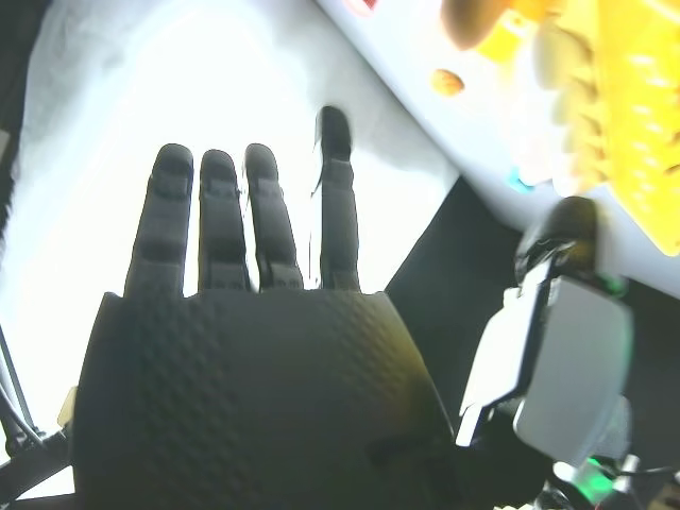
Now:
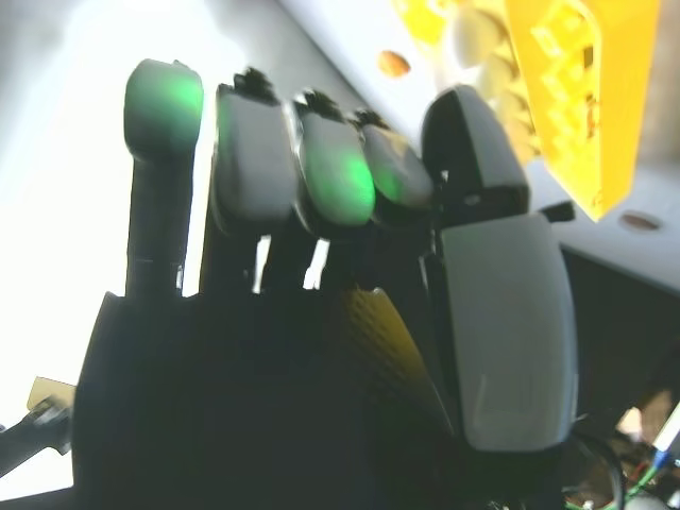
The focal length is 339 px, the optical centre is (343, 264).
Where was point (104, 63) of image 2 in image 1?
[160, 82]
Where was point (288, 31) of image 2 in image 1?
[339, 49]
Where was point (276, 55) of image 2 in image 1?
[329, 73]
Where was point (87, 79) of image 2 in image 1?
[143, 97]
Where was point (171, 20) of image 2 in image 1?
[225, 40]
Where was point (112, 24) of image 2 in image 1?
[169, 45]
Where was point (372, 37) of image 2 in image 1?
[426, 55]
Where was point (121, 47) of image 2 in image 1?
[176, 67]
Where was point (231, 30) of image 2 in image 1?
[282, 49]
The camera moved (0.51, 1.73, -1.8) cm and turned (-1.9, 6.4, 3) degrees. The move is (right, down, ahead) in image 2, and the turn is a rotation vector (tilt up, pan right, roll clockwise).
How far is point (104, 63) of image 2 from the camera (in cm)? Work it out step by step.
Same point in image 1: (160, 82)
Lens distortion: too large to triangulate
Depth ≈ 39.7 cm
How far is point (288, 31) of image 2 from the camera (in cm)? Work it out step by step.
Same point in image 1: (339, 49)
Lens distortion: too large to triangulate
Depth ≈ 48.0 cm
